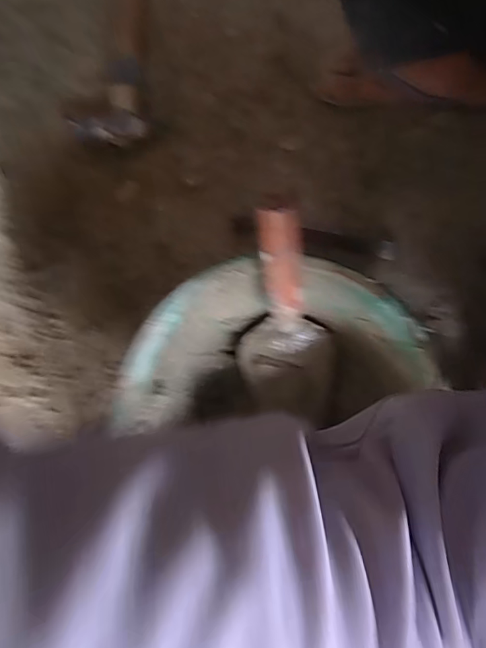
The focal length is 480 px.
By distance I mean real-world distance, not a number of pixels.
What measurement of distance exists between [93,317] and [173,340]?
206 millimetres

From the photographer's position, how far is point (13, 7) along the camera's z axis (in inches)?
27.47

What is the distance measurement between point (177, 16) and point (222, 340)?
0.48 metres

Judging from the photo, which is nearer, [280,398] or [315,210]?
[280,398]

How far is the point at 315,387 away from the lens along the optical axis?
1.663ft

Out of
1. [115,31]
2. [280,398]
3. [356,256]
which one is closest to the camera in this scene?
[280,398]

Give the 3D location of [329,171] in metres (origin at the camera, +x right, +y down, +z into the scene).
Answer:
(0.114, -0.201, 0.610)

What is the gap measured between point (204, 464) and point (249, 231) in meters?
0.50

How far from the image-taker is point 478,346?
0.53 meters

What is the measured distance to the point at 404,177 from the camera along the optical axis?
604mm

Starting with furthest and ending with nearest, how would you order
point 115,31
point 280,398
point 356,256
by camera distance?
point 115,31 > point 356,256 > point 280,398

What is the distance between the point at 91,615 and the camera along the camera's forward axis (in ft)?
0.24

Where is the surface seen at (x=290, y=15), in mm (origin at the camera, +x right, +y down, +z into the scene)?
(69, -442, 657)

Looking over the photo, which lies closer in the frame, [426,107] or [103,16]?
[426,107]

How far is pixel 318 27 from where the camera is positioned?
2.135 feet

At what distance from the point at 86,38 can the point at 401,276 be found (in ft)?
1.79

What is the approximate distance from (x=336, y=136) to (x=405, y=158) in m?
0.10

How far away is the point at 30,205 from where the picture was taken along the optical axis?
608 millimetres

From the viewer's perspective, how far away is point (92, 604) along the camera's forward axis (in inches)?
2.98

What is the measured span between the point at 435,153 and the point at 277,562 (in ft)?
2.03

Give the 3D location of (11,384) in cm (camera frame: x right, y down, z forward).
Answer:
(-21.2, 5.4, 46.5)

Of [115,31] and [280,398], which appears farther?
[115,31]

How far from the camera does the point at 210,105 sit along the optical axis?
25.30 inches
